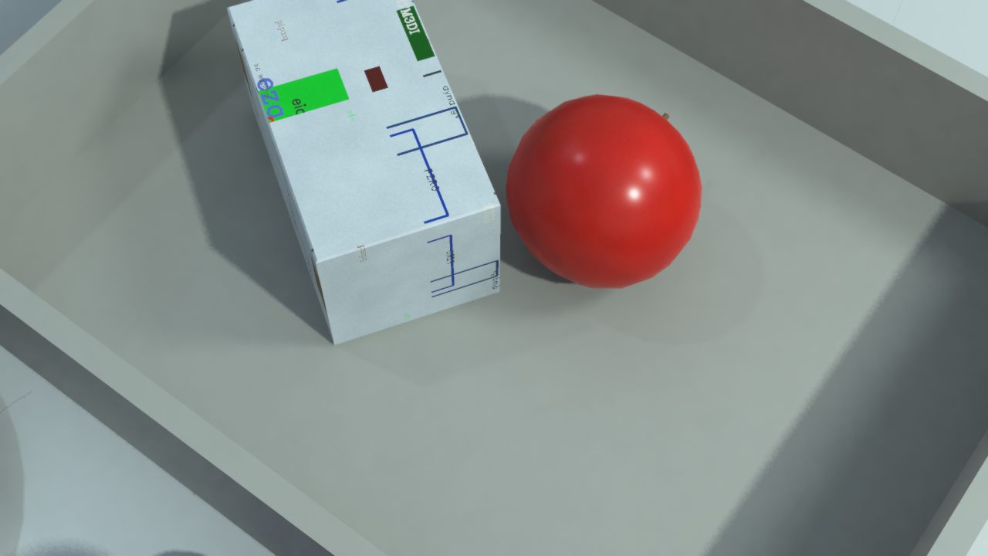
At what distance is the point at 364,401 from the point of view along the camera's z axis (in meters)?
0.57

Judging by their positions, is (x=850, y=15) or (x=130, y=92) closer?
(x=850, y=15)

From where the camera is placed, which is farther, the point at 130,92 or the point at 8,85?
the point at 130,92

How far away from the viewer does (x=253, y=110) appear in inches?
24.85

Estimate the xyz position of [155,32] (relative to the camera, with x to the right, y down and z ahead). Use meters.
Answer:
(-0.148, -0.107, 0.618)

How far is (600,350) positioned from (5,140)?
0.26 m

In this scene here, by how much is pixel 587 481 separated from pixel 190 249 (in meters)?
0.20

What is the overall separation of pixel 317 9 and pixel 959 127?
0.860 ft

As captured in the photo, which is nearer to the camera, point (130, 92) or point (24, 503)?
point (24, 503)

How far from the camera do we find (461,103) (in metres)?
0.63

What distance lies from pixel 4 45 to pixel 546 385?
0.985 feet

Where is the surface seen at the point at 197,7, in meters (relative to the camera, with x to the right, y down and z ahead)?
(-0.133, -0.121, 0.634)

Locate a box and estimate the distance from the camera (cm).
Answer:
[370, 159], 53.6 cm

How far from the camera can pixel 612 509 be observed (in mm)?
546

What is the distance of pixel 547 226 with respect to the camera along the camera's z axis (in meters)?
0.54

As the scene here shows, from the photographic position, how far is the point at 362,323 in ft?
1.87

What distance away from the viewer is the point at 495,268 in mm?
570

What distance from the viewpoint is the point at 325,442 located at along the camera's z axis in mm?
558
